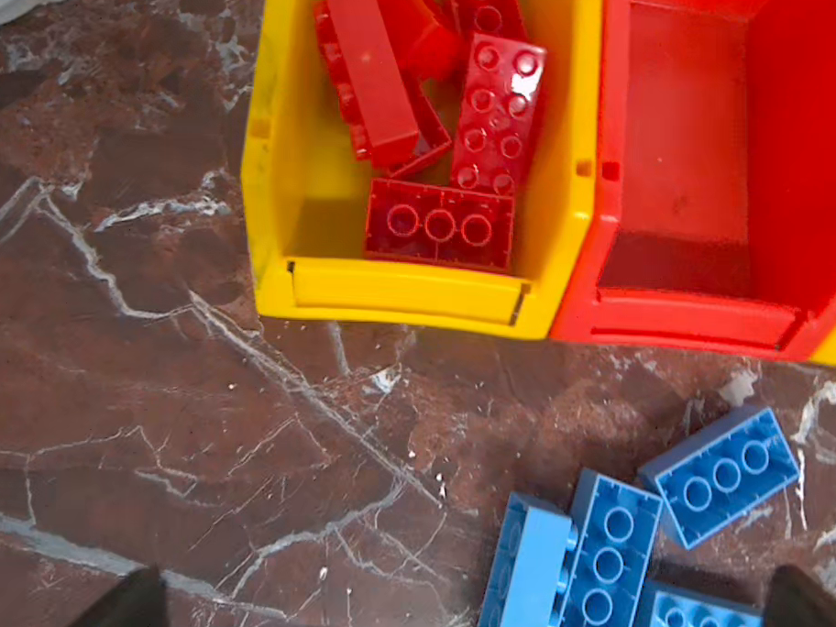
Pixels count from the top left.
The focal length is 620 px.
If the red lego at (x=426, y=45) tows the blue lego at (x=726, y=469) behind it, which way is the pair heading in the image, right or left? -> Left
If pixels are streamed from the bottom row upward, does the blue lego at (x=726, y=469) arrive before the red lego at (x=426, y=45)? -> Yes
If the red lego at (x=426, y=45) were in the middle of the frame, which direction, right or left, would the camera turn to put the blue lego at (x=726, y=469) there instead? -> Right
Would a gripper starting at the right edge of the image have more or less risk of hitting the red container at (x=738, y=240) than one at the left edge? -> More
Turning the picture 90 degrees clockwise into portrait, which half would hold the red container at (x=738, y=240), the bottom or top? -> Bottom
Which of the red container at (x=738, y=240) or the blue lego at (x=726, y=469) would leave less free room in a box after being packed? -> The red container
